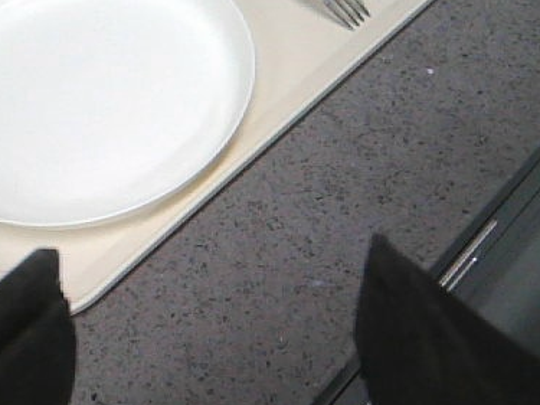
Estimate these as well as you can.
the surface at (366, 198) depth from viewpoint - 33.8 centimeters
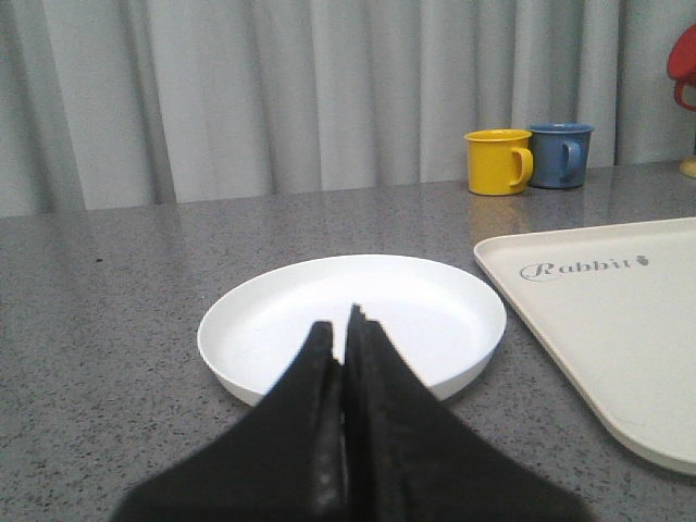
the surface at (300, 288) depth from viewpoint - 40.7 centimeters
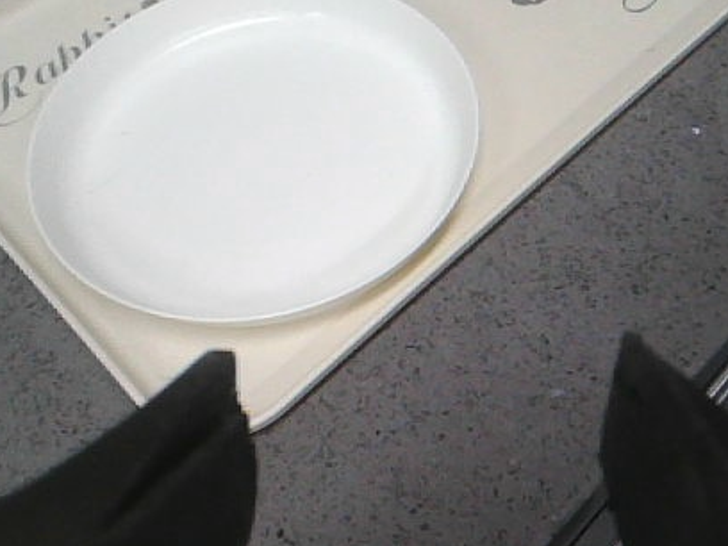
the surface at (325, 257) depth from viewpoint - 34.4 centimeters
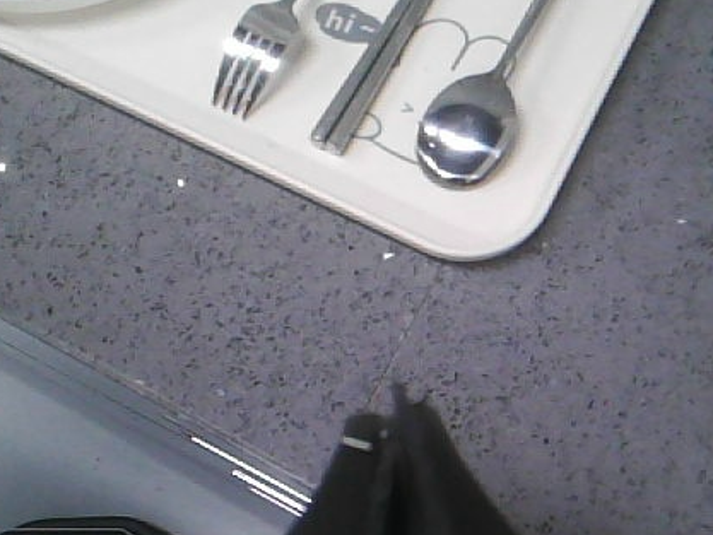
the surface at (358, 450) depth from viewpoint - 10.0 centimeters
